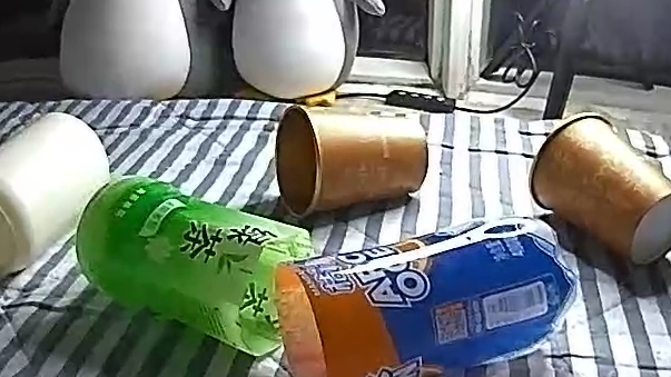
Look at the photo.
Q: Let me know the length of the brown cup at column 593, row 179. In inches, please. Return JSON.
A: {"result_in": 4.1}
Q: quick check: the green bottle or the brown cup at column 593, row 179 closer to cam? Return JSON.
A: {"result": "green bottle"}
Q: How far is it from the brown cup at column 593, row 179 over to the green bottle at column 173, row 254? In inches, please. Return JSON.
A: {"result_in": 9.6}
